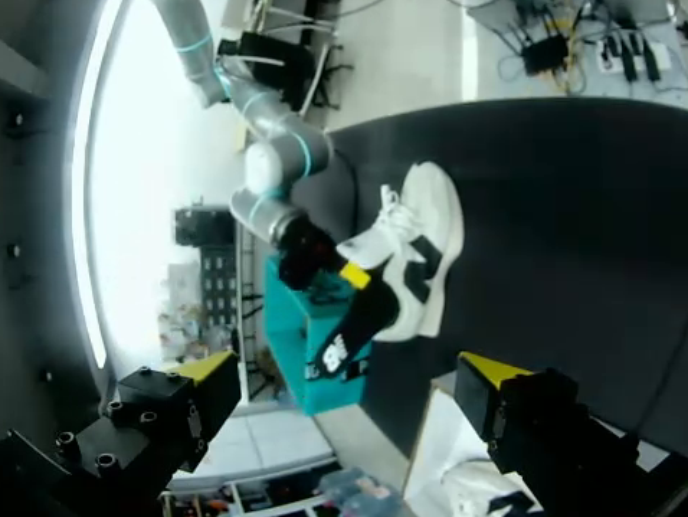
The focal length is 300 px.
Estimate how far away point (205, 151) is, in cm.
284.6
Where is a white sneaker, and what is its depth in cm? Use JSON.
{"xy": [416, 234], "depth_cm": 44.0}
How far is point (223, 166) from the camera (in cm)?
297.6
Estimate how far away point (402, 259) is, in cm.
43.6
